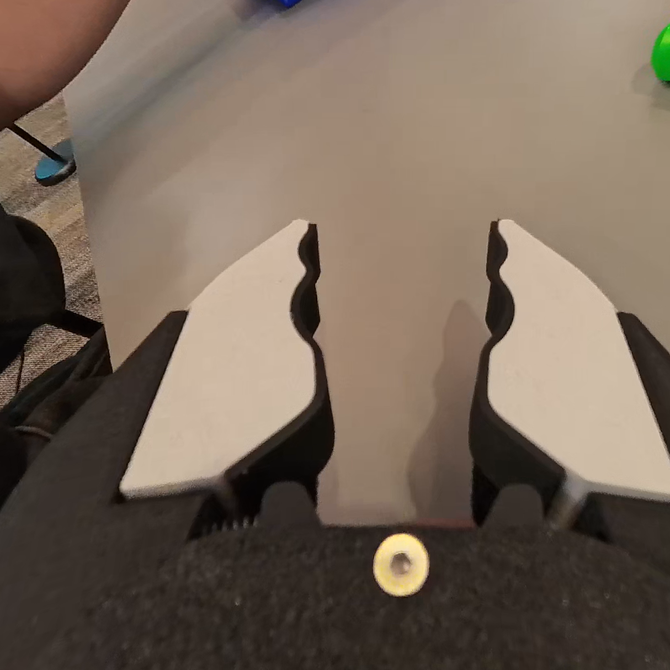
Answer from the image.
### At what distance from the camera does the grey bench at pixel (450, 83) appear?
Roughly 23.3 centimetres.

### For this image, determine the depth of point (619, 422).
Roughly 6.6 centimetres.

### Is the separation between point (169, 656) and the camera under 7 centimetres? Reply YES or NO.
YES.

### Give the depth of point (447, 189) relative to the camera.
Roughly 20.9 centimetres.

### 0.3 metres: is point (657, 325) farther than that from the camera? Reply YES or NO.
NO.

